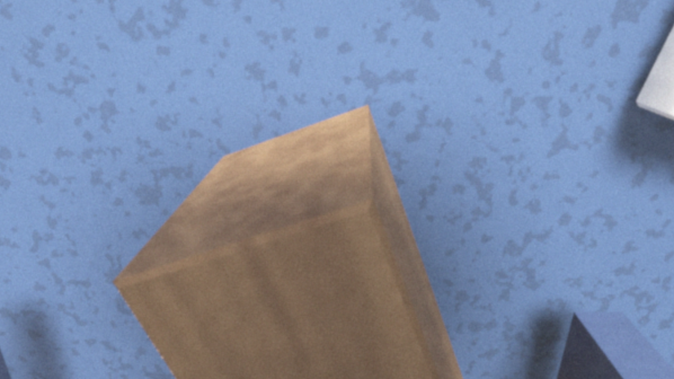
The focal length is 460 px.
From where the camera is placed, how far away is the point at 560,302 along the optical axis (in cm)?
9.3

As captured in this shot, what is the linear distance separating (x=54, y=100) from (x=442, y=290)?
8.1cm

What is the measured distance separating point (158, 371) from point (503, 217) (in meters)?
0.08

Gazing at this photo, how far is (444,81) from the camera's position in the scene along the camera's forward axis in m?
0.08

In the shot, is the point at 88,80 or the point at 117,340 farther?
the point at 117,340

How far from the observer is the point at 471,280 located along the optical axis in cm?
9.2

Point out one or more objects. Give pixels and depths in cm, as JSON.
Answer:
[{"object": "block", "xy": [294, 276], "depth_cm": 4.4}]

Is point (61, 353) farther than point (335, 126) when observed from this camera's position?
Yes

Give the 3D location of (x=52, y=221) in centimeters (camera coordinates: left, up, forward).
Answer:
(5.7, -0.6, 9.1)

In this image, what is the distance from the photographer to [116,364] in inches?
4.14

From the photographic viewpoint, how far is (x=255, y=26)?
7.5 cm

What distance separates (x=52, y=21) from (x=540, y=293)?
4.04 inches

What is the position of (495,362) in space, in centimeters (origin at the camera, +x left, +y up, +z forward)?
(-3.5, -3.8, 9.9)

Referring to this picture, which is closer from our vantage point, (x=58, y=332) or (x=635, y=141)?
(x=635, y=141)

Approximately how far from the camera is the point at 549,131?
7.9cm

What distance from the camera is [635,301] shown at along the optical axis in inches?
3.60

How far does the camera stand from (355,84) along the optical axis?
0.256 feet

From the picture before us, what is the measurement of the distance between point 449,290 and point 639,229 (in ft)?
0.12
